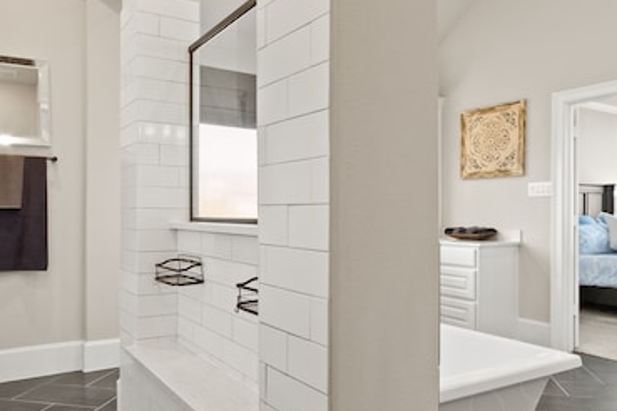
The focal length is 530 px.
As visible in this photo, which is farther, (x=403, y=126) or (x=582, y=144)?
(x=582, y=144)

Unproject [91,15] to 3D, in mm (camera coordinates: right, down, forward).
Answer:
(-1501, -1304, 3597)

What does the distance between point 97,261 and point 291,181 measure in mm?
2779

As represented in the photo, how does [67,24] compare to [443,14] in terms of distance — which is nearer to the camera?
[67,24]

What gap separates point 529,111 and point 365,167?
392 centimetres

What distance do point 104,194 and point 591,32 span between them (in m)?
3.82

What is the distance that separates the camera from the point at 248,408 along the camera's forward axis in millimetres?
1694

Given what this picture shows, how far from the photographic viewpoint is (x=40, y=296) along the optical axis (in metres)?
3.46

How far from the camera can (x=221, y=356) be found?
217cm

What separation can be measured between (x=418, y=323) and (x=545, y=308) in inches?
144

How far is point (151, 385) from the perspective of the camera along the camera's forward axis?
223 cm

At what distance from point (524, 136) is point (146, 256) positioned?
3.45 m

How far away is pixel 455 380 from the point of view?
1.75 metres

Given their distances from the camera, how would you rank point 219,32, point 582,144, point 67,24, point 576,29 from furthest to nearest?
point 582,144 > point 576,29 > point 67,24 > point 219,32

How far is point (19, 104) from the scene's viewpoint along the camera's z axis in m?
3.37

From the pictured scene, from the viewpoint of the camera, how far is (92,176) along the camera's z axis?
3.60 metres

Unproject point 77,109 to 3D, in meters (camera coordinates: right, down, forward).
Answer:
(-1.60, -0.66, 3.59)

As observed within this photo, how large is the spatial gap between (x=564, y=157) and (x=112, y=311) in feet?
12.0

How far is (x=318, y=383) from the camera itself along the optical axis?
116 centimetres

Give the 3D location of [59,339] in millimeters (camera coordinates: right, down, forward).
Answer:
(-1712, 924, 3526)

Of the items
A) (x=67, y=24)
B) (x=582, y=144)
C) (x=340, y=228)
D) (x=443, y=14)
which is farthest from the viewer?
(x=582, y=144)

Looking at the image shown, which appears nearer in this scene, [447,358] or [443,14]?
[447,358]

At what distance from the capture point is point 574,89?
14.0 feet
